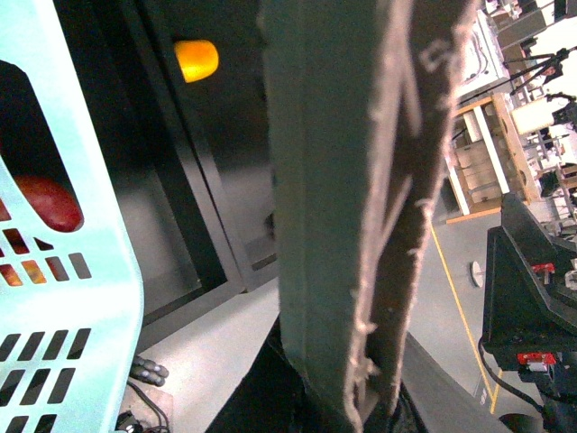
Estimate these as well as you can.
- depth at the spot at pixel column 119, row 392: 8.0 in
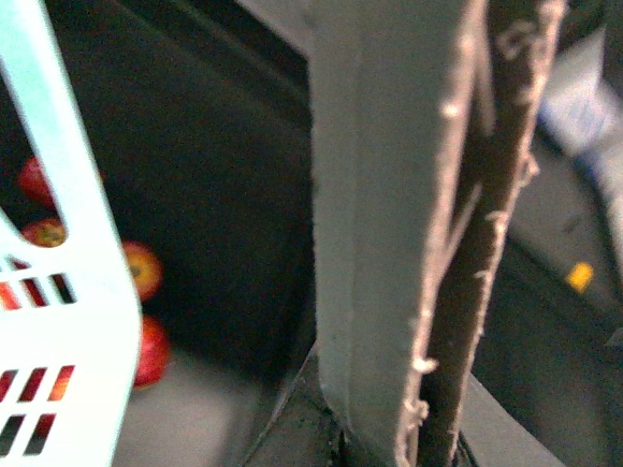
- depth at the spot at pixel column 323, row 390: 2.6 in
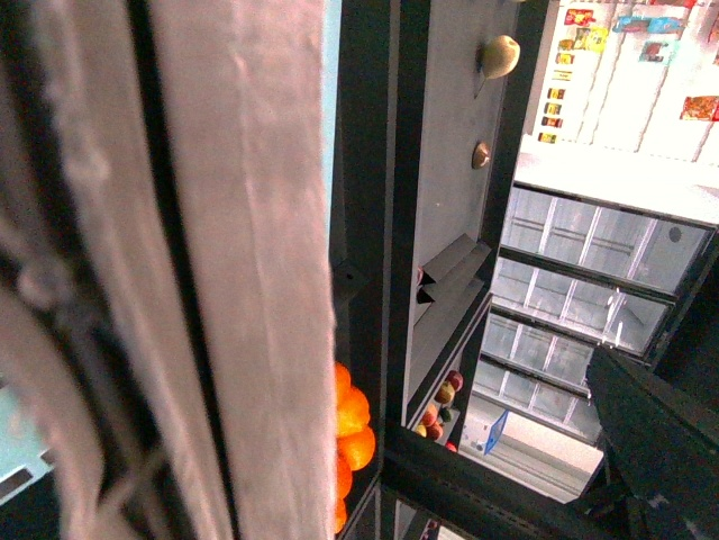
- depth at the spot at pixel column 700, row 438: 2.8 in
